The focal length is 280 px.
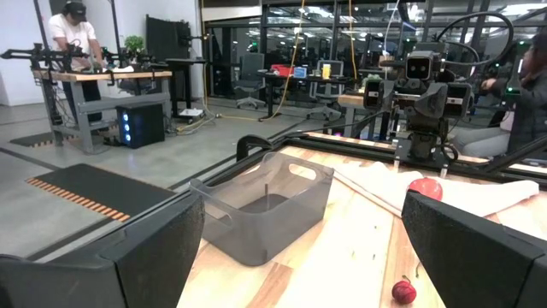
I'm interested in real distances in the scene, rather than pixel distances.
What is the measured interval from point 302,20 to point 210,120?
2.29 m

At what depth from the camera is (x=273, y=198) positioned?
0.51m

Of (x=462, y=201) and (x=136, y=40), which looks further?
(x=136, y=40)

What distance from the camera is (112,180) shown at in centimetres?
240.6

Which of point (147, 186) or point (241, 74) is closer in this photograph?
point (147, 186)

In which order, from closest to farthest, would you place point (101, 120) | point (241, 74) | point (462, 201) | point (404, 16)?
point (462, 201) → point (101, 120) → point (404, 16) → point (241, 74)

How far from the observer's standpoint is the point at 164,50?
3782 millimetres

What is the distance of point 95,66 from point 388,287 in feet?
11.24

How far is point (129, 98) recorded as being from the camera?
3.19m

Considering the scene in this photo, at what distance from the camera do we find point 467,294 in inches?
2.94

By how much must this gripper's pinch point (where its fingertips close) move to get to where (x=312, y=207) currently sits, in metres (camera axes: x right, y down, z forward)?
(0.043, 0.055, 0.296)

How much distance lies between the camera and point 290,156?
0.50m

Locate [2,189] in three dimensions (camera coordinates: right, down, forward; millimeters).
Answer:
(-2176, 259, 2176)

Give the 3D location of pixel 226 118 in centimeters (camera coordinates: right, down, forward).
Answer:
(-83.2, -64.4, 466.6)

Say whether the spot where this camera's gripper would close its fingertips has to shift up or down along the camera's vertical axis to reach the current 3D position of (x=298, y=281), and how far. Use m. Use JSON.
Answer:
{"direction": "down", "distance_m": 0.128}

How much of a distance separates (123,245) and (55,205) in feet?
8.22

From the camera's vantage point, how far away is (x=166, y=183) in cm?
238.8

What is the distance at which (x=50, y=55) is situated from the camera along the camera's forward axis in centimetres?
269.9

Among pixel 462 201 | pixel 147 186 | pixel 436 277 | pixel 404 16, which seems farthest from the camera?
pixel 404 16

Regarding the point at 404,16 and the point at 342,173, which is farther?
the point at 404,16

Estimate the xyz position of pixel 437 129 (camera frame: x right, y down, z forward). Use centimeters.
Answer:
(38.1, -6.4, 65.2)

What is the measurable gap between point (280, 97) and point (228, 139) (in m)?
1.61

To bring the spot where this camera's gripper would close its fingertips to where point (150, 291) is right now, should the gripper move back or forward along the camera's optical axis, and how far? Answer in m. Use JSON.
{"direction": "back", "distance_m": 0.038}

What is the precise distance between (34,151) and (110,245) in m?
3.89

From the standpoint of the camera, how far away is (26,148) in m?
3.04

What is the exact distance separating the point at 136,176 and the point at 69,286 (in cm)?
272.7

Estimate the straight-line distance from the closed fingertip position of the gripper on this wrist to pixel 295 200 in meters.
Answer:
0.25
